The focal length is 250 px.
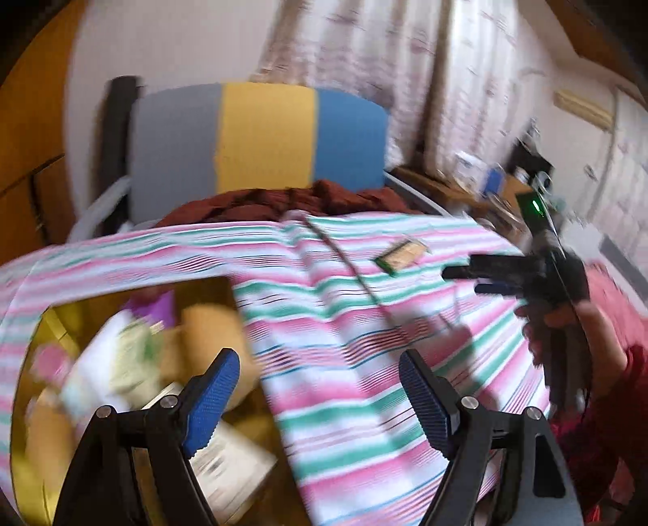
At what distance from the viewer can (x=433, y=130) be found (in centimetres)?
101.6

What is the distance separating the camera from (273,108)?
769mm

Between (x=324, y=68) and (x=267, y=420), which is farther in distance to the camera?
(x=324, y=68)

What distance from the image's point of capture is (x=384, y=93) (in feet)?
3.036

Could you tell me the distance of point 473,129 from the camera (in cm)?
114.4

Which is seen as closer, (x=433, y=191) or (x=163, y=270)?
(x=163, y=270)

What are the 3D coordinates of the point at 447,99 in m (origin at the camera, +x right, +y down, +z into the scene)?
(0.657, -0.937, 0.887)

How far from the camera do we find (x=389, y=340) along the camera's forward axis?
0.281 meters

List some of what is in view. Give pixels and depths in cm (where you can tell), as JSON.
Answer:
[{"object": "striped tablecloth", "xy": [356, 364], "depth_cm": 25.8}, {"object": "gold tray", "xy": [53, 319]}, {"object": "small snack packet", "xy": [400, 257], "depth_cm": 40.8}, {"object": "maroon cloth", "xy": [283, 202]}, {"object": "pale box", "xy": [231, 461]}, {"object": "tan sponge", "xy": [210, 323], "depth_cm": 18.1}]

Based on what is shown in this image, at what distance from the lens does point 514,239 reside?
1.713m

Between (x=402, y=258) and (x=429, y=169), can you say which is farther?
(x=429, y=169)

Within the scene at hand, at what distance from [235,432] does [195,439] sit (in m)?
0.138

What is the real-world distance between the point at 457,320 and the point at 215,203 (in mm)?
634

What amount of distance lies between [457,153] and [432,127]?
0.602 ft

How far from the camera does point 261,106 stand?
0.750m

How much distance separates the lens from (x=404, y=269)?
424 mm

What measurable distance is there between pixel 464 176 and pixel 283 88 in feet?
3.128

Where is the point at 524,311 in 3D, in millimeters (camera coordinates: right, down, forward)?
(205, 29, 184)
